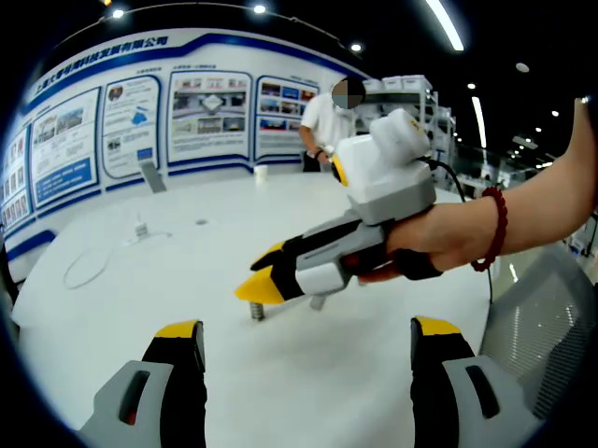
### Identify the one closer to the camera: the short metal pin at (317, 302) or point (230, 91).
short metal pin at (317, 302)

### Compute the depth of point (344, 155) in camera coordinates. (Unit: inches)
5.0

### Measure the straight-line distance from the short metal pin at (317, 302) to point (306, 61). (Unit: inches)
120.2

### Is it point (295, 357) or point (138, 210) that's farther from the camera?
point (138, 210)

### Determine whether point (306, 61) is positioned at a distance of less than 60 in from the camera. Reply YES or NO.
NO

